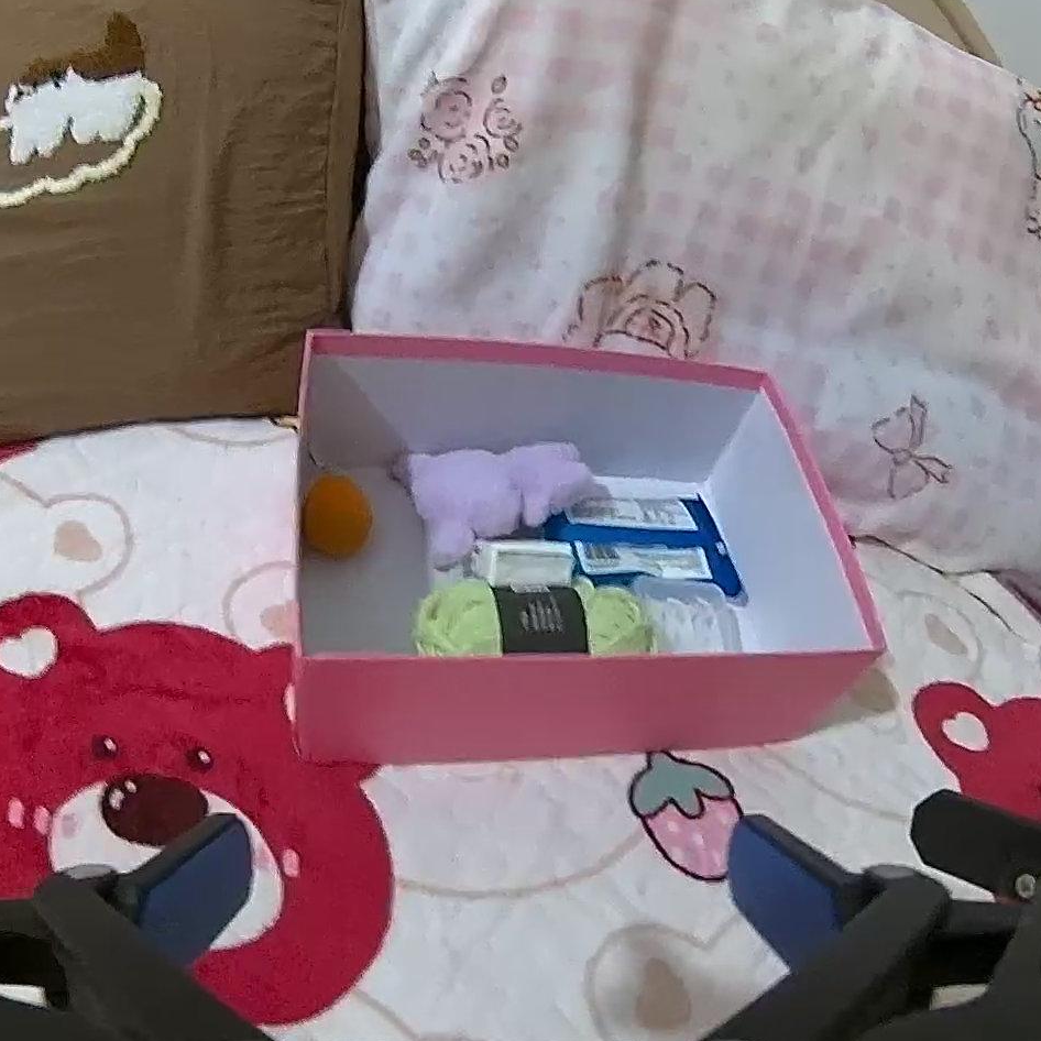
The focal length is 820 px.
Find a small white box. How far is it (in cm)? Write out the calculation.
Position in the image: (522, 560)
Edge pixels: (471, 563), (574, 563)
Size in pixels = 574 - 471 = 103 px
True size ~ 5.2 cm
Depth = focal length * true size / size in pixels = 820 * 5.2 / 103 = 41.4 cm
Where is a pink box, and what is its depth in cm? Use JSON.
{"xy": [583, 703], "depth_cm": 37.2}
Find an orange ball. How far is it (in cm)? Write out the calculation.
Position in the image: (338, 511)
Edge pixels: (336, 473), (336, 559)
Size in pixels = 559 - 473 = 86 px
True size ~ 5.0 cm
Depth = focal length * true size / size in pixels = 820 * 5.0 / 86 = 47.7 cm
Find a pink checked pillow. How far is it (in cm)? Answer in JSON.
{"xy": [746, 176], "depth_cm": 43.5}
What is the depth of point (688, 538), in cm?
50.2
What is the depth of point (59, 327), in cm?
43.1
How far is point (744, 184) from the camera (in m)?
0.44
